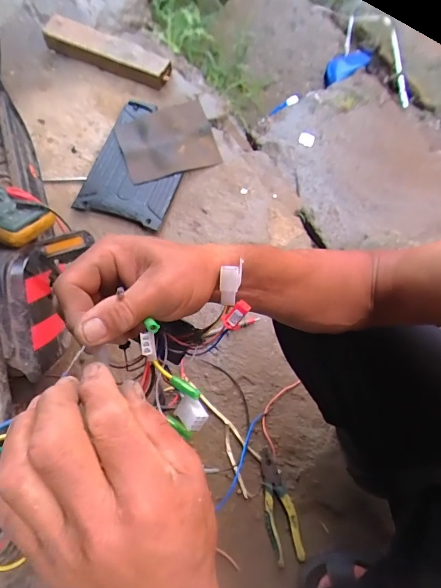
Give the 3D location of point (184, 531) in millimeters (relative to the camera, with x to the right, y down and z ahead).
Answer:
(-18, 119, 190)

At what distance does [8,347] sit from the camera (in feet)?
1.573

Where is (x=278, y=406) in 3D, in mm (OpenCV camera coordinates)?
(120, 236, 789)

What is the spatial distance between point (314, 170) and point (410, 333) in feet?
2.770

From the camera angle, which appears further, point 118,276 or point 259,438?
point 259,438

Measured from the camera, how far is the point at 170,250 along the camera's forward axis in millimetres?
270

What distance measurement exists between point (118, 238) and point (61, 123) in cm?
96.7

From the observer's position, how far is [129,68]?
42.49 inches

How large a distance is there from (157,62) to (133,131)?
10.15 inches

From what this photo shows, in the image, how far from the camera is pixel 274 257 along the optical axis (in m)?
0.350

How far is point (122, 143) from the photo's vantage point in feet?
3.220

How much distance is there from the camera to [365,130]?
1236mm

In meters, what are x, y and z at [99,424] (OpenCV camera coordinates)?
(-0.062, 0.067, 0.194)

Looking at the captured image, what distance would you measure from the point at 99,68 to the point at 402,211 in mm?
1003

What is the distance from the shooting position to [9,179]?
2.165 ft

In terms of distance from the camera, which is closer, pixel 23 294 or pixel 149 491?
pixel 149 491

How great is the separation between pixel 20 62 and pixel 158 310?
1250 millimetres

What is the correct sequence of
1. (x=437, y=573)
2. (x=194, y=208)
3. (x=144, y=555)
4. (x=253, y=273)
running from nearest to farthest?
(x=144, y=555)
(x=253, y=273)
(x=437, y=573)
(x=194, y=208)

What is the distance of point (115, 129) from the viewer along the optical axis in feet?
3.305

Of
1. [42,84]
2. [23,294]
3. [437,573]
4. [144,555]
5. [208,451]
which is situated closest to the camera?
[144,555]

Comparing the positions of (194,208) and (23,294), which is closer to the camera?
(23,294)

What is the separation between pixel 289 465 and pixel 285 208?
59.5 cm

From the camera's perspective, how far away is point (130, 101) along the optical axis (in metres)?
1.098
